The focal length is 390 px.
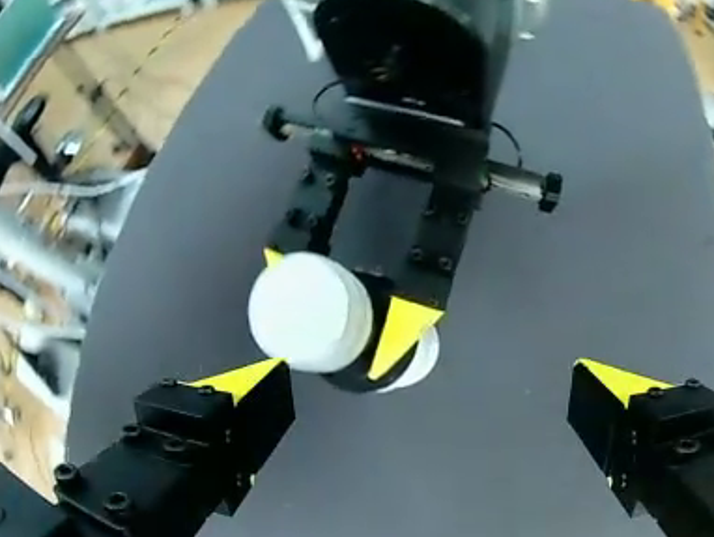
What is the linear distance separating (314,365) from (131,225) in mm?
412

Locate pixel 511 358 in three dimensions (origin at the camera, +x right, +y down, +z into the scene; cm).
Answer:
(11.9, 7.3, 29.0)

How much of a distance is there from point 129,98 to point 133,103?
8.4 centimetres

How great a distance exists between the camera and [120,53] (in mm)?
2079

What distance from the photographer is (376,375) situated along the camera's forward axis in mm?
160

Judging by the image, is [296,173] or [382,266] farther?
[296,173]

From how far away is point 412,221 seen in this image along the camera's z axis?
0.350 metres

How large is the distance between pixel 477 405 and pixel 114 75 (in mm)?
2709

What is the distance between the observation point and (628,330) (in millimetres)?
269

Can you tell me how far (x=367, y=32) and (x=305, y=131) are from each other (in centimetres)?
7.6

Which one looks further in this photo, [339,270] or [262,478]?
[262,478]

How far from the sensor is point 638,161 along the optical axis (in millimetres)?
314

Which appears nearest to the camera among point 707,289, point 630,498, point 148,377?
point 630,498

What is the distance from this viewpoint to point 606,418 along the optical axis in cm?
7.7

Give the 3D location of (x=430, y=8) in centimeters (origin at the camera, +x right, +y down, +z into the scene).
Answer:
(1.9, -7.8, 9.9)

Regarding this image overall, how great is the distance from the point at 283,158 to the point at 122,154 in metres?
1.684

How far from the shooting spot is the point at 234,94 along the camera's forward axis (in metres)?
0.467

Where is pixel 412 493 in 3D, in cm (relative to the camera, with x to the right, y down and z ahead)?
(3.5, 17.7, 27.2)

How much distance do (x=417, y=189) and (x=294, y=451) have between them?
10.20 inches

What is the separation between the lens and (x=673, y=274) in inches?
10.68

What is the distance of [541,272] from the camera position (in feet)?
1.004

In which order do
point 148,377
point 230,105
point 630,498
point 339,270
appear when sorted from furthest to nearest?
point 230,105 > point 148,377 > point 339,270 > point 630,498

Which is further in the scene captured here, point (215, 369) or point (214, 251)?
point (214, 251)
